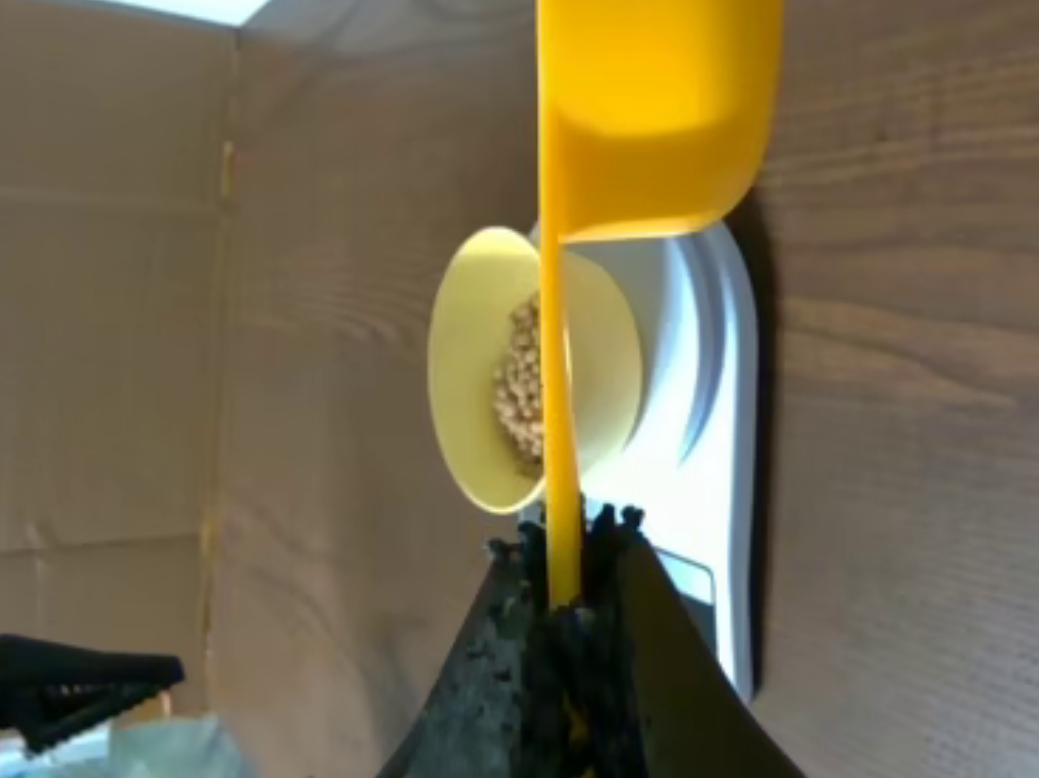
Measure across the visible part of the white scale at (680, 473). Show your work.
Physical span ≈ 6.6 cm
Edges: (594, 468), (753, 461)
Apparent span = √((753 − 594)² + (468 − 461)²) = 159 px
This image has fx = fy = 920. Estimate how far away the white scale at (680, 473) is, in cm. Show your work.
Depth = focal length × physical span / apparent span = 920 × 6.6 / 159 = 38.2 cm
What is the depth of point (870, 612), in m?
0.325
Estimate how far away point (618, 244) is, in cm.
38.9
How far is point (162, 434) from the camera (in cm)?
105.3
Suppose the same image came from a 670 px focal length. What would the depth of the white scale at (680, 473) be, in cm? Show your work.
Depth = focal length × physical span / apparent span = 670 × 6.6 / 159 = 27.8 cm
